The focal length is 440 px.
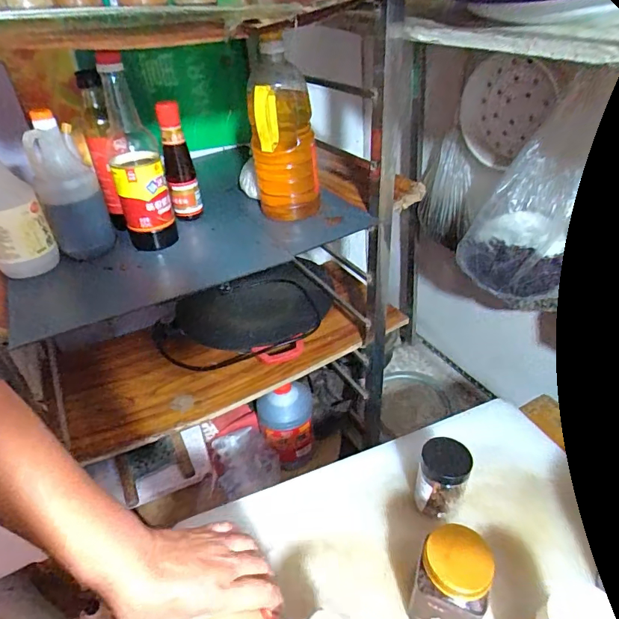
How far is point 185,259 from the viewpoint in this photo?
710 mm

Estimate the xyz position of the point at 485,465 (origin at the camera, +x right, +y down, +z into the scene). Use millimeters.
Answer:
(243, 215, 611)

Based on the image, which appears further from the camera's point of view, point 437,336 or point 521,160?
point 437,336

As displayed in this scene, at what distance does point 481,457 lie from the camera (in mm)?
620

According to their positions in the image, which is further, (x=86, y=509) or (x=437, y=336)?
(x=437, y=336)

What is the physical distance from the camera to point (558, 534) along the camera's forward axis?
1.745 ft

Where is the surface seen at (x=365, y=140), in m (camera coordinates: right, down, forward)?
(0.151, -0.452, 1.188)

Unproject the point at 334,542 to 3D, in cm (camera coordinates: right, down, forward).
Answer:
(3.0, 27.8, 52.8)

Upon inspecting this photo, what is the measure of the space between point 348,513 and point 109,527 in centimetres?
30.4

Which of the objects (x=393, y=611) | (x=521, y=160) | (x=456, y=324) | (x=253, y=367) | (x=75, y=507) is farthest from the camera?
(x=456, y=324)

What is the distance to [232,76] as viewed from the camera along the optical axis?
1018 mm

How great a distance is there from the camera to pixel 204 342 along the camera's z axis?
1.005 meters

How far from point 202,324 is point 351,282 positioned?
0.404 m

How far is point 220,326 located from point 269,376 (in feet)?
0.559

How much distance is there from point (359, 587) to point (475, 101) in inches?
32.55

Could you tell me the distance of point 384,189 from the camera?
0.815 m

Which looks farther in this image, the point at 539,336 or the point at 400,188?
the point at 539,336

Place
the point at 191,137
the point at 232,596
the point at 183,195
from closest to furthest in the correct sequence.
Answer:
the point at 232,596 < the point at 183,195 < the point at 191,137

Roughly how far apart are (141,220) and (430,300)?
83.5 cm

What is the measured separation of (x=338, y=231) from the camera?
747 millimetres

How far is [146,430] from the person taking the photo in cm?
84.7

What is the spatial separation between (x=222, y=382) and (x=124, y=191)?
1.474ft

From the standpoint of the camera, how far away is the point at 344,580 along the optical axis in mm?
504
